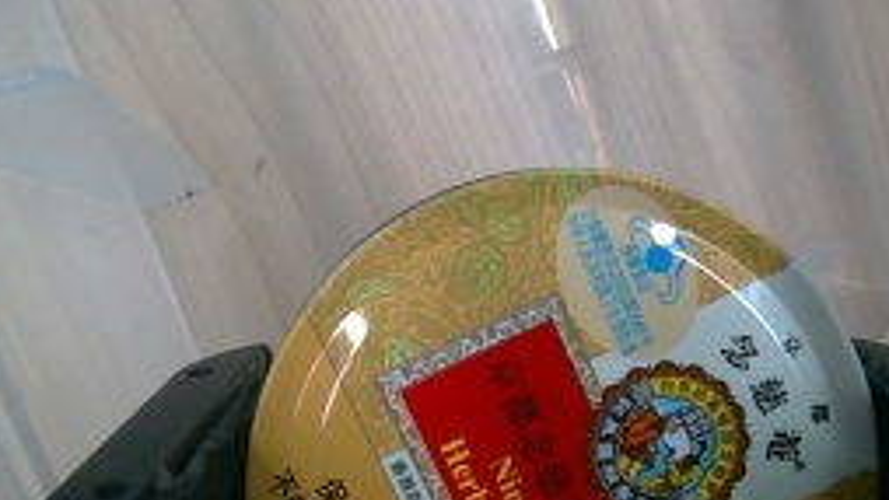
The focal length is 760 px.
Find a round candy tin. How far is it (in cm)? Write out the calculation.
Position in the image: (565, 459)
Endpoints: (250, 459), (873, 459)
Span in the image = 873 - 250 = 623 px
True span ≈ 6.6 cm
Distance = focal length * true span / span in the image = 760 * 6.6 / 623 = 8.1 cm
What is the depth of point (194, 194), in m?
0.163
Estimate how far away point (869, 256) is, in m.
0.196
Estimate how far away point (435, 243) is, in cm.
7.6
